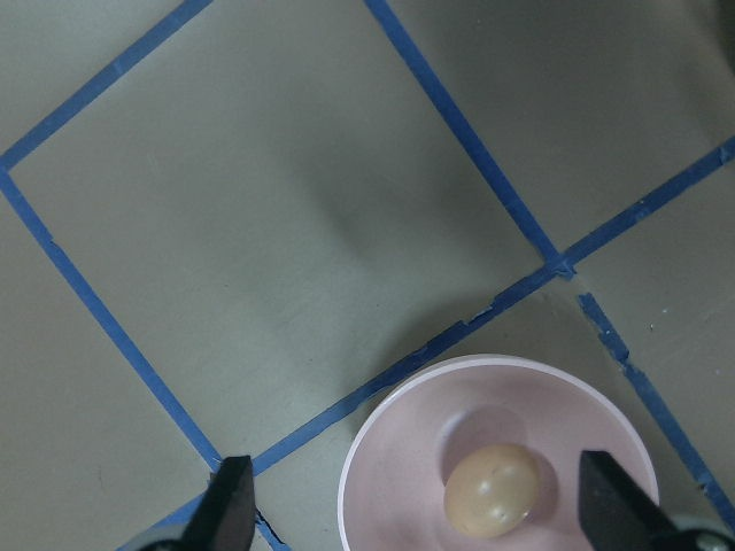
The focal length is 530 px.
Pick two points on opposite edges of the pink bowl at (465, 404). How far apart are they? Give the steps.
True size ≈ 14.7 cm
Edges: (349, 452), (645, 452)
Size in the image = 645 − 349 = 296 px
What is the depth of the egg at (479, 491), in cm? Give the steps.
True size ≈ 5.1 cm
Edges: (445, 491), (538, 491)
Size in the image = 538 − 445 = 93 px
Depth = focal length × true size ÷ size in the image = 530 × 5.1 ÷ 93 = 29.1 cm
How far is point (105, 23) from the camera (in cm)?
28.9
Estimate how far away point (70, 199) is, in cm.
30.3
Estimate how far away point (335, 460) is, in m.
0.314
